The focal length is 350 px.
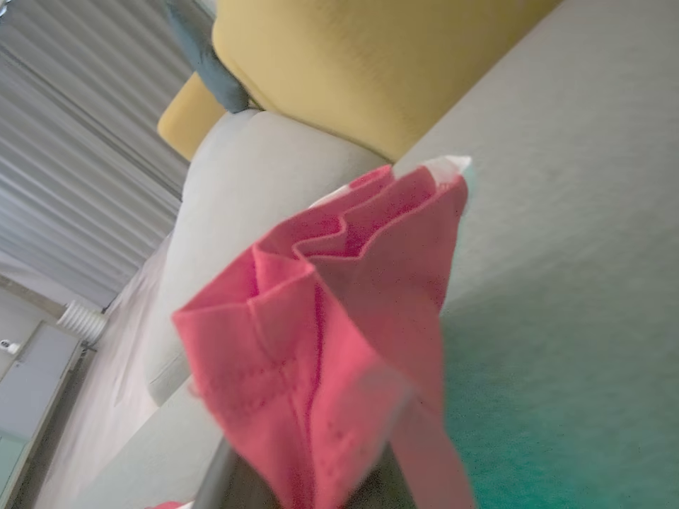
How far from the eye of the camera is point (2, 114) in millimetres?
2714

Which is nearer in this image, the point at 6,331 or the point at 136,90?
the point at 6,331

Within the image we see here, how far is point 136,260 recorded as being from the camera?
353.3 centimetres

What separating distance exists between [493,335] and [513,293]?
0.071ft

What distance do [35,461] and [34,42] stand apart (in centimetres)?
324.8

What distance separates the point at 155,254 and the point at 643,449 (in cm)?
379.9

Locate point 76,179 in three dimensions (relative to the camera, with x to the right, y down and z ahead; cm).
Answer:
(-247.8, -71.6, 308.8)

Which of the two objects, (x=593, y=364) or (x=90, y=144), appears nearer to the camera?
(x=593, y=364)

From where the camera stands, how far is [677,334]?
11.6 cm

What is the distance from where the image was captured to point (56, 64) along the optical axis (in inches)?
107.64

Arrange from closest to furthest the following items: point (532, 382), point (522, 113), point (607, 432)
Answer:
point (607, 432) < point (532, 382) < point (522, 113)

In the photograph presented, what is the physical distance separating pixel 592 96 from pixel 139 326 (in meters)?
2.514

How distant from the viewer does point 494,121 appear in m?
0.264

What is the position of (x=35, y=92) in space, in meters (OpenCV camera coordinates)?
(-2.572, -1.389, 2.747)

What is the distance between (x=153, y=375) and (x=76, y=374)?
9.931 ft

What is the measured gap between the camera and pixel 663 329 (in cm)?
12.0

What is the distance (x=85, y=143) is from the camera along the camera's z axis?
3.009m

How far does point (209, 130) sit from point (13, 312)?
93.45 inches

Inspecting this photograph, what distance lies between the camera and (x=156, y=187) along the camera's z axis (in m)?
3.308

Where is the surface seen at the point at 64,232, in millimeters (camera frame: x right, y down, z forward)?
(-2739, -235, 3214)

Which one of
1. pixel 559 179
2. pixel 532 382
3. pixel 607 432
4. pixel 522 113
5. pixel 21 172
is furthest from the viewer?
pixel 21 172

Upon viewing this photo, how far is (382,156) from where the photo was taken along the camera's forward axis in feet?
1.803
